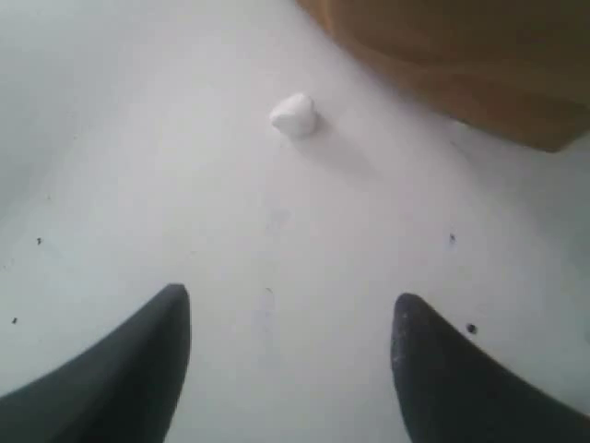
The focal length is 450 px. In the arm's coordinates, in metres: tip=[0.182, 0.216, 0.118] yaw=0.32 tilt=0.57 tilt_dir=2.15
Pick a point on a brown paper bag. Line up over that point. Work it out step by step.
Brown paper bag: at (502, 65)
Where the gripper would land: (324, 306)
Gap right in the image ~ 0.075 m
Gap up in the image ~ 0.097 m
Image right, in the arm's axes = (cos(yaw), sin(yaw)) = (cos(0.32), sin(0.32)) = (0.949, 0.315)
Image up, in the arm's axes = (-sin(yaw), cos(yaw)) = (-0.315, 0.949)
Move = gap right * image right + gap up * image up = 0.075 * (0.949, 0.315) + 0.097 * (-0.315, 0.949) = (0.041, 0.116) m
Goal = tip + move = (0.182, 0.216) + (0.041, 0.116) = (0.223, 0.332) m
Distance to move = sqrt(0.041**2 + 0.116**2) = 0.123 m
Already lined up (within 0.02 m)? 0.123 >= 0.02, so no
